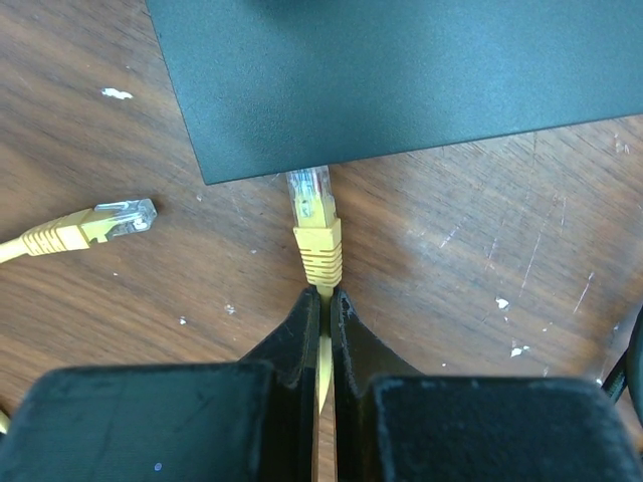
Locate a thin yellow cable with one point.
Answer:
(322,367)

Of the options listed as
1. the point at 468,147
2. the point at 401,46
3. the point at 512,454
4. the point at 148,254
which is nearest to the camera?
the point at 512,454

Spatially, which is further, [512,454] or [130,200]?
[130,200]

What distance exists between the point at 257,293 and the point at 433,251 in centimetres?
6.9

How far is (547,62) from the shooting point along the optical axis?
0.297 ft

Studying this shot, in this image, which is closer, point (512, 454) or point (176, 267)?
point (512, 454)

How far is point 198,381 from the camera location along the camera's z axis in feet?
0.111

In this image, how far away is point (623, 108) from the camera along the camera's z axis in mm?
95

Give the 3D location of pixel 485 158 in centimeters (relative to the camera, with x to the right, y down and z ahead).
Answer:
(5.0, -2.9, 12.6)

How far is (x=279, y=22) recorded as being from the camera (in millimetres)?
82

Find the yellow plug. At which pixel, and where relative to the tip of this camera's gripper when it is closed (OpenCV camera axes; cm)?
[316,236], offset (-0.3, -2.1, -2.4)

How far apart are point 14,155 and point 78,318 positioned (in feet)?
0.229

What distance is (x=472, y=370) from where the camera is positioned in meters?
0.167

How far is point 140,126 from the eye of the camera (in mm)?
128

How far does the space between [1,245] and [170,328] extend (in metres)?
0.068

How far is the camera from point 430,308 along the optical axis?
0.504ft

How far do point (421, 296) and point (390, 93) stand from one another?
8.5cm

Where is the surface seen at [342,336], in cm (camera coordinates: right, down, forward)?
(0.3, 2.2, 9.8)

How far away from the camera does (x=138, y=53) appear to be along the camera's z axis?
118 mm
